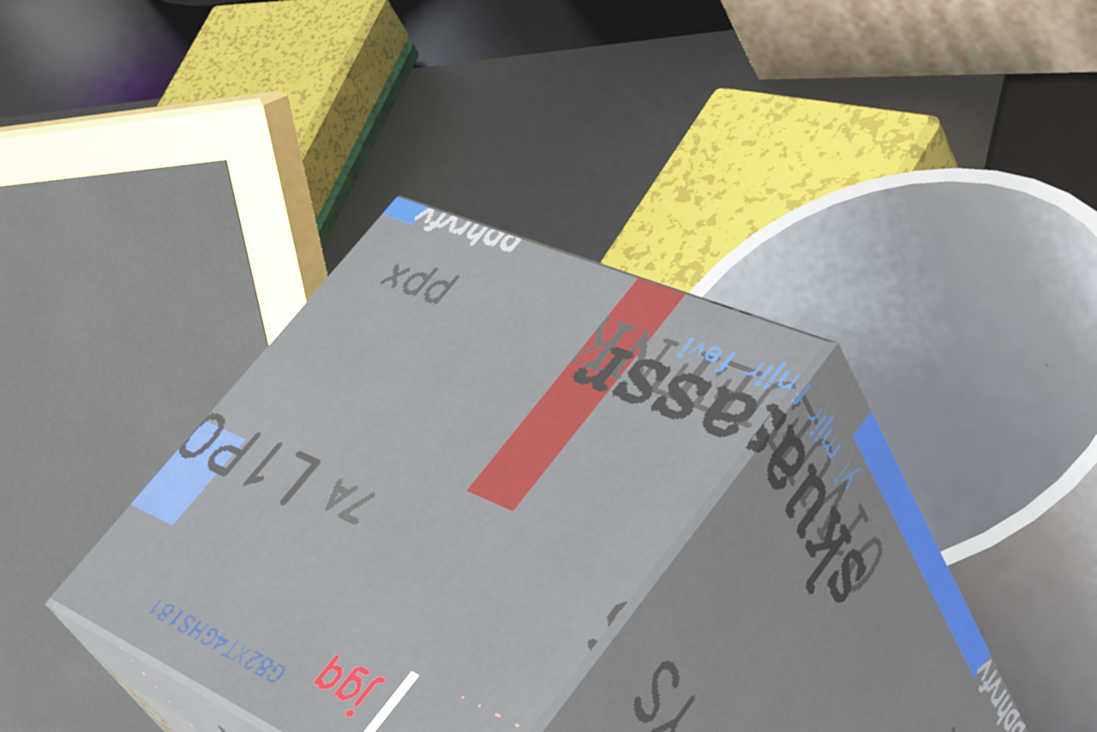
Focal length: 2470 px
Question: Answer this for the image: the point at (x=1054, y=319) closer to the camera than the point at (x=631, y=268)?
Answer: Yes

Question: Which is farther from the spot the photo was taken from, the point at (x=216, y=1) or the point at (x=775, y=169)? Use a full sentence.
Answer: Of the point at (x=216, y=1) and the point at (x=775, y=169), the one with the larger depth is the point at (x=216, y=1).

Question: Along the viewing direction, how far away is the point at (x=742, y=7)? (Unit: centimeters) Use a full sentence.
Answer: The camera's distance to the point at (x=742, y=7) comes out to 61.3 cm.

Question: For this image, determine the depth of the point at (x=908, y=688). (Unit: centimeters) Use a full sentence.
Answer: The estimated depth of the point at (x=908, y=688) from the camera is 30.0 cm.

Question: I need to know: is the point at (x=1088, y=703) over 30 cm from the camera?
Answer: Yes

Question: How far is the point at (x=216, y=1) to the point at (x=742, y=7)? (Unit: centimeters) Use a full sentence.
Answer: A string stretched from the point at (x=216, y=1) to the point at (x=742, y=7) would measure 20.4 cm.

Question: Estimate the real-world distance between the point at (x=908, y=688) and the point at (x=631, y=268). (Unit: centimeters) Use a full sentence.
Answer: Taking depth into account, the point at (x=908, y=688) and the point at (x=631, y=268) are 25.5 cm apart.

